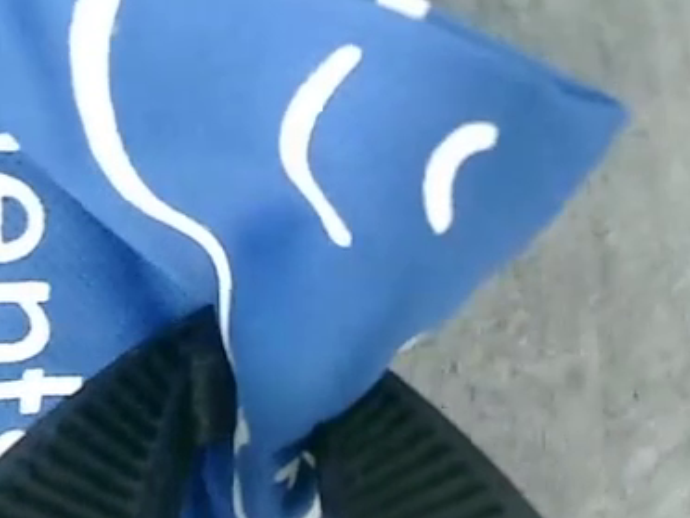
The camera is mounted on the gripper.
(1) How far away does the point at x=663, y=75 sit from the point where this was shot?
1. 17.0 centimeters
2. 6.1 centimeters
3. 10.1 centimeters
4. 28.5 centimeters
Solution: 1
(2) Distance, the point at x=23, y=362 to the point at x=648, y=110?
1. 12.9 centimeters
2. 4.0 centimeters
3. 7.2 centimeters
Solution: 1
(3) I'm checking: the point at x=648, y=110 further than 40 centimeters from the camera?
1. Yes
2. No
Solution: 2
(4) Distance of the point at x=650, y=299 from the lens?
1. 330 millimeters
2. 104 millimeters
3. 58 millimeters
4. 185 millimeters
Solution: 4
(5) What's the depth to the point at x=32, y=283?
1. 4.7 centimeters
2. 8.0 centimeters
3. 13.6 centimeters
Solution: 3
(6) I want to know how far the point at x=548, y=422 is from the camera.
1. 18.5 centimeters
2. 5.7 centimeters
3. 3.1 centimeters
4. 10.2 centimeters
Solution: 1
